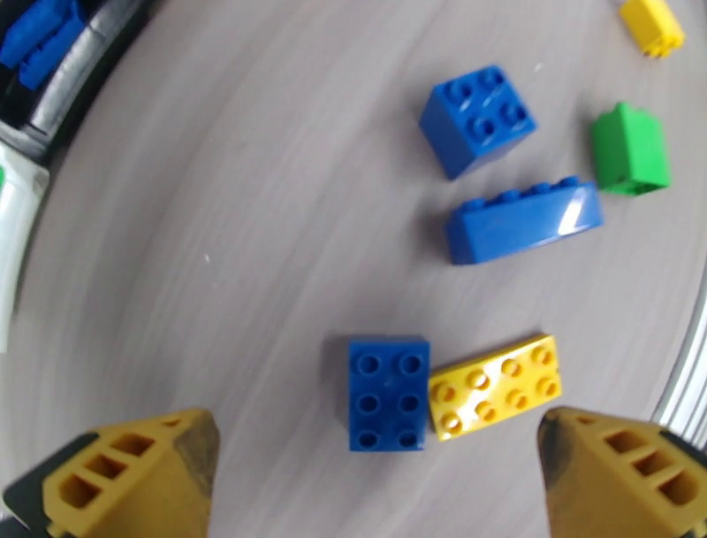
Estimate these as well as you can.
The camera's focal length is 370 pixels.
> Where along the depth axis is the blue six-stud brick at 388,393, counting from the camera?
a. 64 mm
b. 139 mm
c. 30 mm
b
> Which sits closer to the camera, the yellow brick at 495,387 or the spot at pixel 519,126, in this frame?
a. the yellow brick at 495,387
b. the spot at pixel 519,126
b
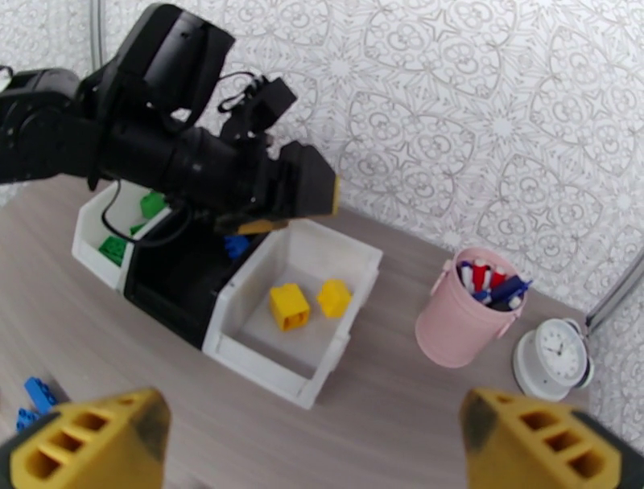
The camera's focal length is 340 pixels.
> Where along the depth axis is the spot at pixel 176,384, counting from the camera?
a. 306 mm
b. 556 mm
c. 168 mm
a
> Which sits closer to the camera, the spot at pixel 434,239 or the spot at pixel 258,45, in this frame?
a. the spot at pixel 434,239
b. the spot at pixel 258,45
b
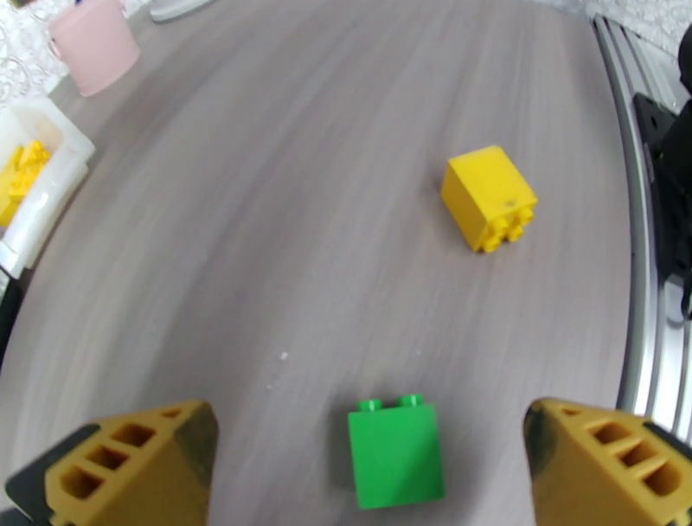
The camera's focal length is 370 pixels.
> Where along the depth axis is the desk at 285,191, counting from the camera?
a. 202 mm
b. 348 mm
a
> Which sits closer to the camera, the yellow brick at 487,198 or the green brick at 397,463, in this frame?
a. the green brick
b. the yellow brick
a
